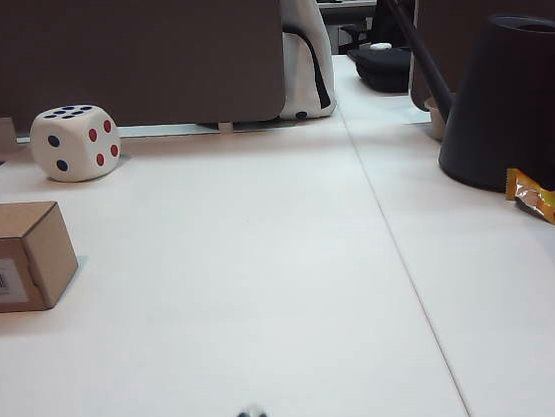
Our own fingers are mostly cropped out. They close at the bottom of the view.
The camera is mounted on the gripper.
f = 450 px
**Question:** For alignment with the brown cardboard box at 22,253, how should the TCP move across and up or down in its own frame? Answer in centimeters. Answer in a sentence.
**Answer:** To line the gripper up with the brown cardboard box at 22,253 in its own frame, it should move 19.8 centimeters left and 10.5 centimeters down.

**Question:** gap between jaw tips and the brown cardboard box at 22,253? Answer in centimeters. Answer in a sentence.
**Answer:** Measured from the fingertips, the brown cardboard box at 22,253 is 31.1 centimeters away.

